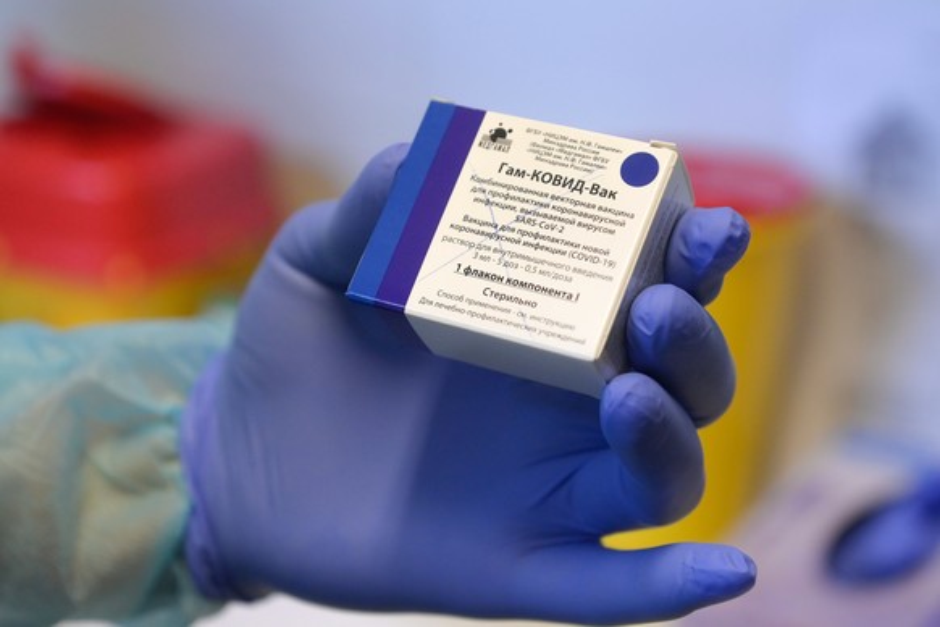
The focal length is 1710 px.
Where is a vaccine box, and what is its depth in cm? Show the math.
Pixel: (522, 241)
Endpoints: (364, 254), (671, 231)
Apparent size = sqrt((671 - 364)**2 + (254 - 231)**2) = 308 px
Actual size ~ 7.2 cm
Distance from the camera = focal length * actual size / apparent size = 1710 * 7.2 / 308 = 40.0 cm
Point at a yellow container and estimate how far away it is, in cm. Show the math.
Pixel: (748, 336)
Endpoints: (713, 540), (774, 162)
Apparent size = sqrt((774 - 713)**2 + (540 - 162)**2) = 383 px
Actual size ~ 14.6 cm
Distance from the camera = focal length * actual size / apparent size = 1710 * 14.6 / 383 = 65.2 cm
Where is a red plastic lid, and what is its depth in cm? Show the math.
Pixel: (73, 91)
Endpoints: (12, 68), (159, 122)
Apparent size = sqrt((159 - 12)**2 + (122 - 68)**2) = 157 px
Actual size ~ 7.8 cm
Distance from the camera = focal length * actual size / apparent size = 1710 * 7.8 / 157 = 85.0 cm
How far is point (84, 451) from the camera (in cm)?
50.2
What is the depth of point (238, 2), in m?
0.804
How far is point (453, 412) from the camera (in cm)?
47.1
